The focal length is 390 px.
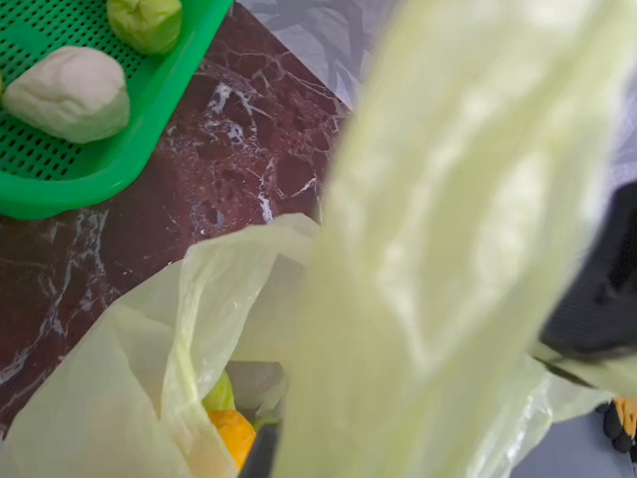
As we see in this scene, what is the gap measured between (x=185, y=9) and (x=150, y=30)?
0.224ft

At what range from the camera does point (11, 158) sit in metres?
0.297

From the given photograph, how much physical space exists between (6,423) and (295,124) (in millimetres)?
421

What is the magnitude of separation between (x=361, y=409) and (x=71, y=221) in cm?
33.2

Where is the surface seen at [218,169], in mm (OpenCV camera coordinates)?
(-109, -71, 422)

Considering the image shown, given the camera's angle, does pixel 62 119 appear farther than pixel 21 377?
Yes

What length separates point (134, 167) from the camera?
10.08 inches

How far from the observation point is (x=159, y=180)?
14.68 inches

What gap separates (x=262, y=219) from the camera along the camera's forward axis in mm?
434

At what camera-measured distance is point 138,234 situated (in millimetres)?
340

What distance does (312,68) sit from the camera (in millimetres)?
686

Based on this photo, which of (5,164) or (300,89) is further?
(300,89)

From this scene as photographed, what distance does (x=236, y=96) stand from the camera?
48.4 cm

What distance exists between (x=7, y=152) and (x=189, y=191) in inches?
5.75

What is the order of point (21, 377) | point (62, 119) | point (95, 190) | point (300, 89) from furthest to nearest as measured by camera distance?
point (300, 89) > point (62, 119) > point (21, 377) > point (95, 190)

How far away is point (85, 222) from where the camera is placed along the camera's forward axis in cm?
31.6

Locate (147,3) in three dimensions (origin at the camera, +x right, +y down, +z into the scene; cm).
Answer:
(-16.6, -21.4, 36.7)
